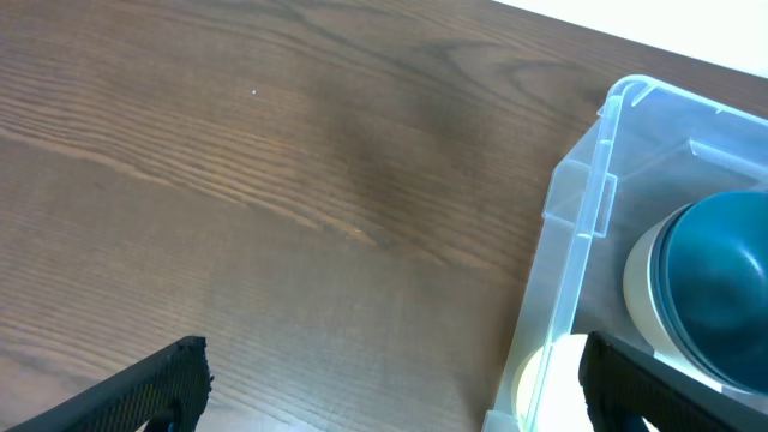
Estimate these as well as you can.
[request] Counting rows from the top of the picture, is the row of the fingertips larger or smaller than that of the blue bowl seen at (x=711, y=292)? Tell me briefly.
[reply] The row number is larger for the fingertips.
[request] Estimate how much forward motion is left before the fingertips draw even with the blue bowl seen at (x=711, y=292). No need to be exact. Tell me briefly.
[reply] Looks like 232 mm.
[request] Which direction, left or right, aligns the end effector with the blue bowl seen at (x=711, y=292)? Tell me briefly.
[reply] The answer is right.
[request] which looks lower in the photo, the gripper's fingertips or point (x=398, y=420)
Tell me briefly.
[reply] Point (x=398, y=420) is lower in the photo.
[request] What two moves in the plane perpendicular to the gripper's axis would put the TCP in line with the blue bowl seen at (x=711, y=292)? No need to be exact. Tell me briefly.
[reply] It's 314 mm right and 157 mm down.
